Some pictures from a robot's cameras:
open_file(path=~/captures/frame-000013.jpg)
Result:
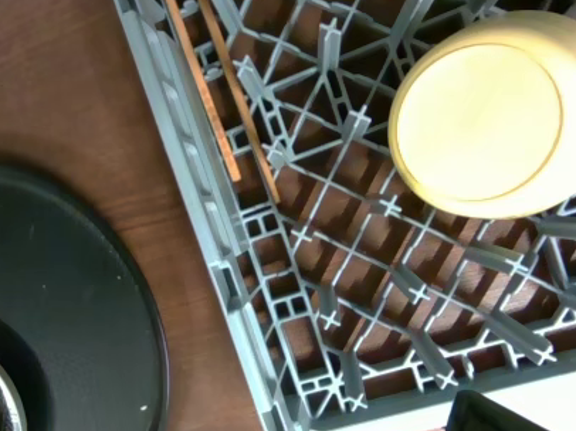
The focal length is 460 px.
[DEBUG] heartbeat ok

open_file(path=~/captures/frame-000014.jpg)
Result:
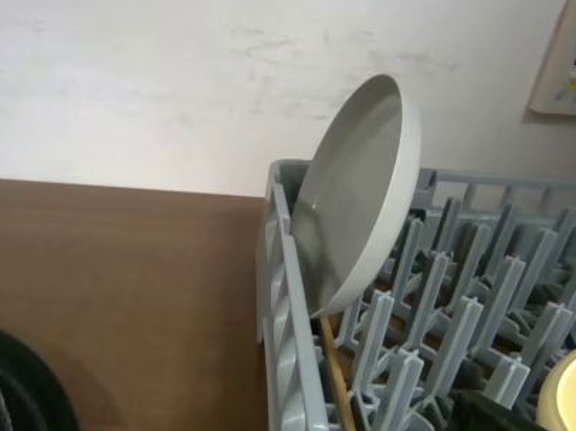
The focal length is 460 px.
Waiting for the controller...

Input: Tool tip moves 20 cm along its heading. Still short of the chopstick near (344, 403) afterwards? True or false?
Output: false
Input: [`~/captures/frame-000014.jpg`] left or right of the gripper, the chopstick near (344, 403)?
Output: right
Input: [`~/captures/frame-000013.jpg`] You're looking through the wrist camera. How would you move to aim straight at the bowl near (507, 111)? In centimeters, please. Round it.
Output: right: 14 cm; up: 4 cm
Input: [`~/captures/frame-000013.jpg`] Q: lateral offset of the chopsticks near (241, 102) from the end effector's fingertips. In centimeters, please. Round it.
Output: right: 1 cm
